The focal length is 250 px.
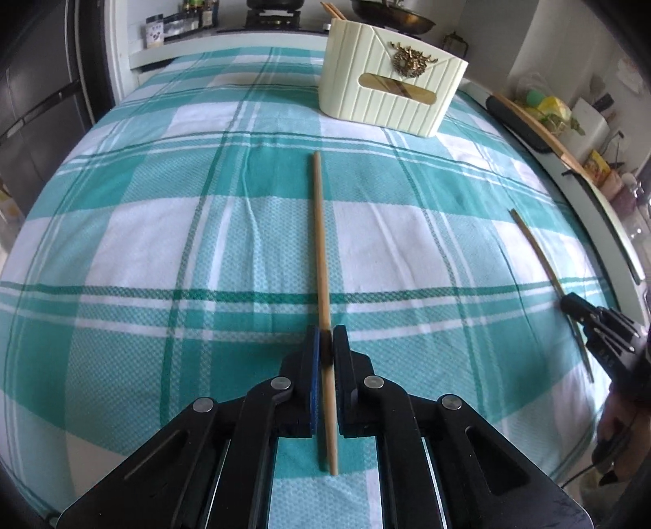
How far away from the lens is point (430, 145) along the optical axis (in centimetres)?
27.1

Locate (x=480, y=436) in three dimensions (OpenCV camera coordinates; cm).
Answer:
(4.3, 4.6, 4.7)

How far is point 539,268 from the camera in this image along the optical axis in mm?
194

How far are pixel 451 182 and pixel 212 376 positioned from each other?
0.269 metres

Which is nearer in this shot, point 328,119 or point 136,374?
point 136,374

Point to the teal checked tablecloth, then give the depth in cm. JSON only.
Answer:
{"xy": [163, 244], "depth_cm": 13.9}

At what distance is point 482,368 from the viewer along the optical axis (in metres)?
0.129

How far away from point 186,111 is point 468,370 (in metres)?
0.381

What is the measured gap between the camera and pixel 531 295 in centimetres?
17.2

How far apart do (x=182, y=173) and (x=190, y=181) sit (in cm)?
1.6

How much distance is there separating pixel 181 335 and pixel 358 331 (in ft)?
0.313

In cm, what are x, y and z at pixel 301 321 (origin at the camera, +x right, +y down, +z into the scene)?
(-1.1, 2.8, 13.1)

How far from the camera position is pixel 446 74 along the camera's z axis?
0.195 m

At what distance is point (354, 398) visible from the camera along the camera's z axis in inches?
2.76

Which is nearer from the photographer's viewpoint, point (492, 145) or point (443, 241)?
point (443, 241)

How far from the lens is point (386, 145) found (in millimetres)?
243

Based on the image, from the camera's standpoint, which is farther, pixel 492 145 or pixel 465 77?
pixel 465 77

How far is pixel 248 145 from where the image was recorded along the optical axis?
205mm

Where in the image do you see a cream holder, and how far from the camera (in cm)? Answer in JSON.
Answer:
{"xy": [387, 98], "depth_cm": 23.3}
